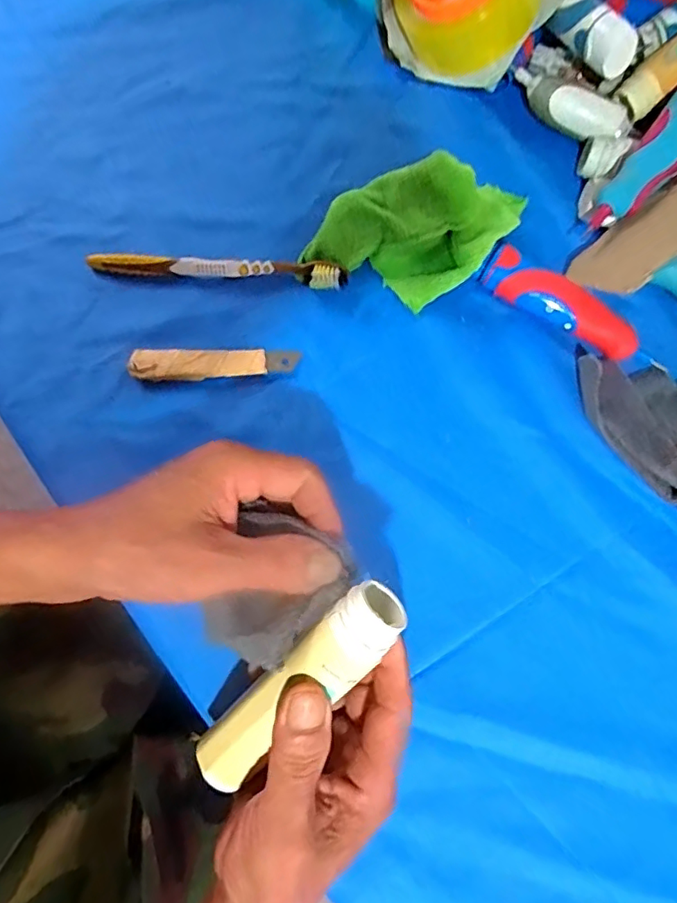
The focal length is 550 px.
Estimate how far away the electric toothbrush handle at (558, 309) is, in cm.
38.7
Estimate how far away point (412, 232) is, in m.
0.375
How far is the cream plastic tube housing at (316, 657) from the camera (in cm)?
27.5
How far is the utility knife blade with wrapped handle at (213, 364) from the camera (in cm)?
37.8
